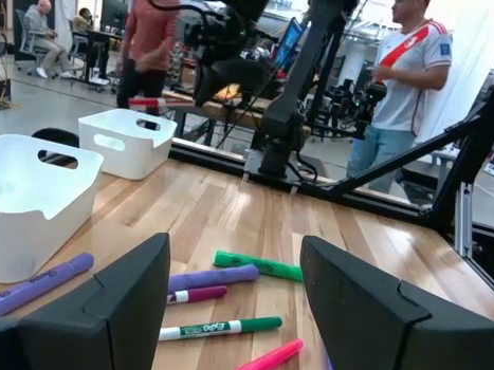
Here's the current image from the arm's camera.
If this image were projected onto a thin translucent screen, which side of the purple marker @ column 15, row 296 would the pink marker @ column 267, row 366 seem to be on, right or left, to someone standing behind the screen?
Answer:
left
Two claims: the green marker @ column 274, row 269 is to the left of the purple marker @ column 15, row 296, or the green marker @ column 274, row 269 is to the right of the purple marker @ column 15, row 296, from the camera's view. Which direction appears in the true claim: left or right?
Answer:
right
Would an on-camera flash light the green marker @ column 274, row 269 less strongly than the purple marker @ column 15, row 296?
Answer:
yes
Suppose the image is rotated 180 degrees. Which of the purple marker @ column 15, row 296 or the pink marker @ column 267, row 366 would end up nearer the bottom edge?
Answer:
the purple marker
